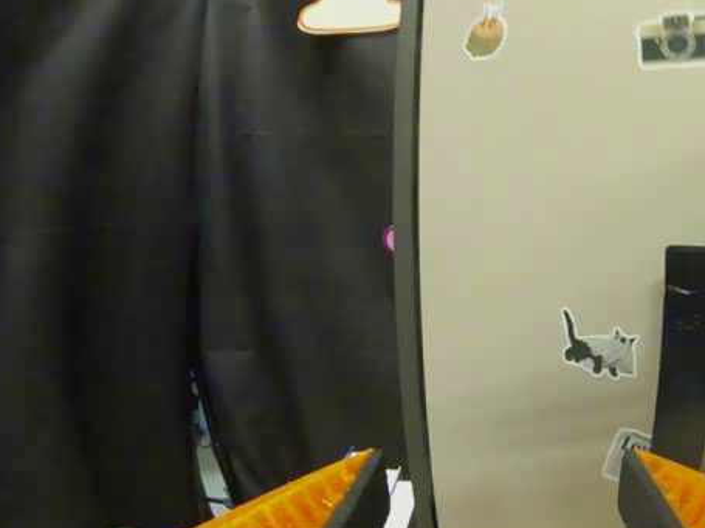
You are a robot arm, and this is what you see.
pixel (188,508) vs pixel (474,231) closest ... pixel (474,231)
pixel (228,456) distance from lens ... 78.7cm
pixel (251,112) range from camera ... 74.3cm
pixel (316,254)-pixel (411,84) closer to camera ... pixel (411,84)
